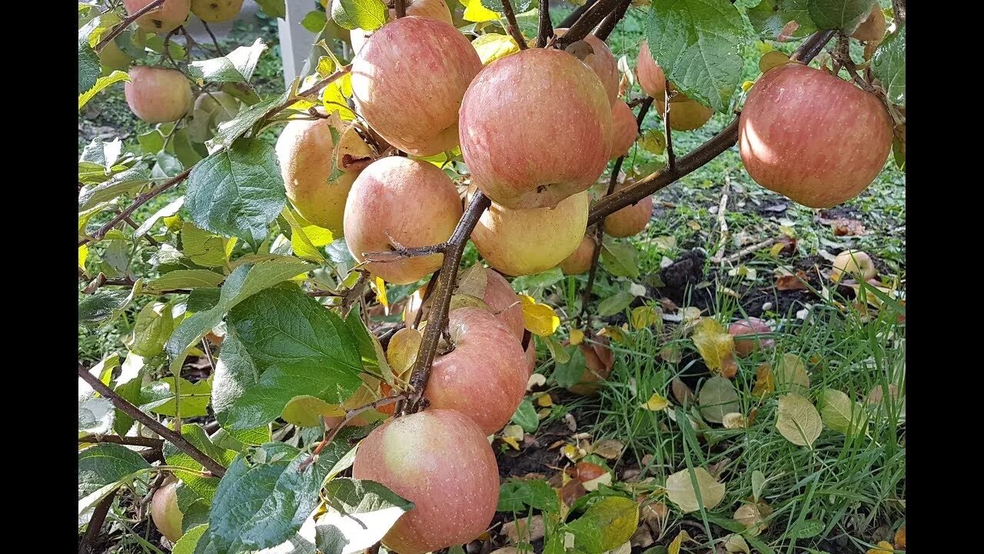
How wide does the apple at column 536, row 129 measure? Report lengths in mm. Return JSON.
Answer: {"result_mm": 74}
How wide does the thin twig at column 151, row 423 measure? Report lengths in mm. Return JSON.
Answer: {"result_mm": 6}
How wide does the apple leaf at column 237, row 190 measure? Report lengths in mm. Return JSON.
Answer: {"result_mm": 51}
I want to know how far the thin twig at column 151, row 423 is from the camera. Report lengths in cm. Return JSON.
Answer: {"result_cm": 59.0}
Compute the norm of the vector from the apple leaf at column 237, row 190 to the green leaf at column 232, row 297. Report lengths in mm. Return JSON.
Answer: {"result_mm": 67}
